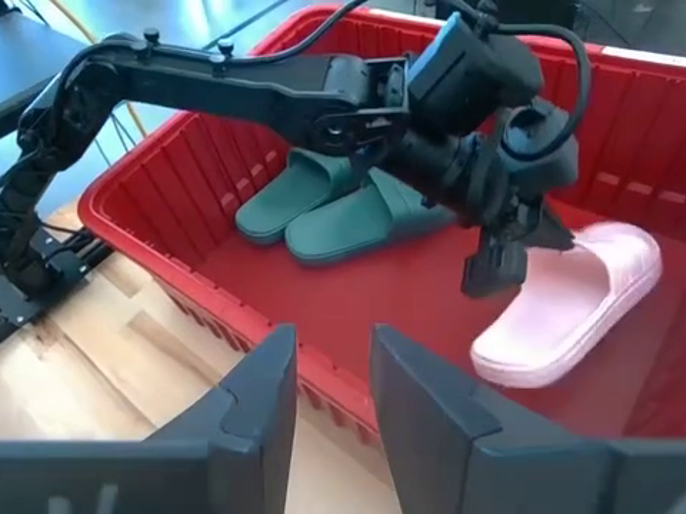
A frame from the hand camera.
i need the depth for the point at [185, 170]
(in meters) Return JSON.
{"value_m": 0.563}
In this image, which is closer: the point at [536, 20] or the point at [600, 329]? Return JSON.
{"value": "point at [600, 329]"}
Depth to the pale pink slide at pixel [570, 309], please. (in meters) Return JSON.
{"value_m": 0.461}
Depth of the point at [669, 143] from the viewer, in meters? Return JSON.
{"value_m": 0.491}
